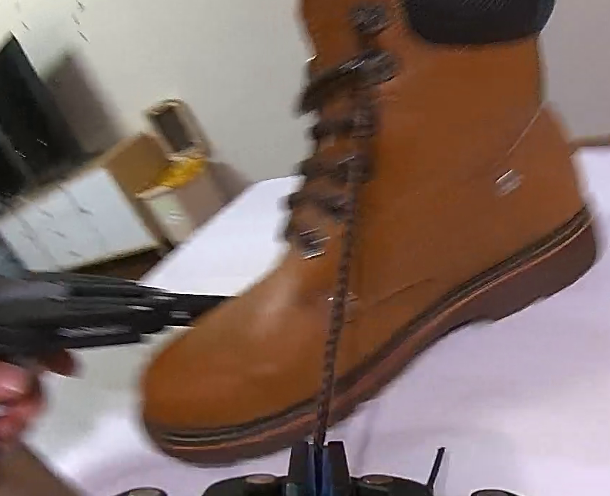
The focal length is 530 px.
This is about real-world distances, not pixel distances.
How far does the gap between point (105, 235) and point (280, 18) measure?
156.6 cm

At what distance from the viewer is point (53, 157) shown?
292.0 centimetres

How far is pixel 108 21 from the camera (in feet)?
7.448

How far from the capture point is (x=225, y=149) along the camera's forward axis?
2473mm

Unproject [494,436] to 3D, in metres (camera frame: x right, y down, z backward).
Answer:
(0.083, 0.080, -0.214)

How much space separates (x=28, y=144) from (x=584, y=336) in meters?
3.341

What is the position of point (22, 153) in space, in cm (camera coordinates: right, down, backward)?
(-177.0, -65.2, -304.5)

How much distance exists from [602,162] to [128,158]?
8.228 ft

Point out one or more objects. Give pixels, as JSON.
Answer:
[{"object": "boot", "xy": [440, 193]}]

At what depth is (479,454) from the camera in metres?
0.210

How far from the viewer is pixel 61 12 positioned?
2344 mm

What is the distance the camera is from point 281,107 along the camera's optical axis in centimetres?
217.7

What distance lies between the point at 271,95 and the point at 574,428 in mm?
2098

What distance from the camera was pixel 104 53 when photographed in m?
2.402

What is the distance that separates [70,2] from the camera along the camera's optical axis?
228.4cm

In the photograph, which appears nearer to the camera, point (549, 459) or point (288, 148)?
point (549, 459)

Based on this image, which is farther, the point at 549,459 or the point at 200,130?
the point at 200,130
